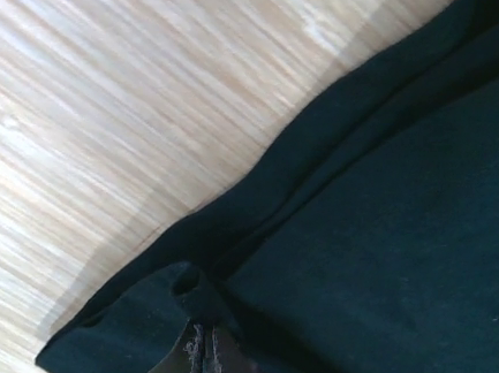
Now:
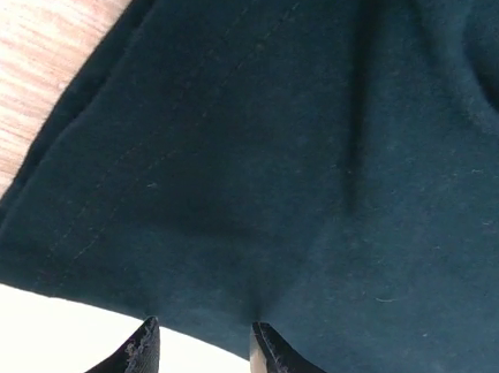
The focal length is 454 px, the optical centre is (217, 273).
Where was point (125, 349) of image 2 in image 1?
on the gripper
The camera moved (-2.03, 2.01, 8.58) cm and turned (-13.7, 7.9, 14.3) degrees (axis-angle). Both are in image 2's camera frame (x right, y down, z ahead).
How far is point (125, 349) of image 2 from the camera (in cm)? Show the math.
Same point in image 1: it moves with the camera, so can't triangulate
Depth by eye ≈ 11.4 cm
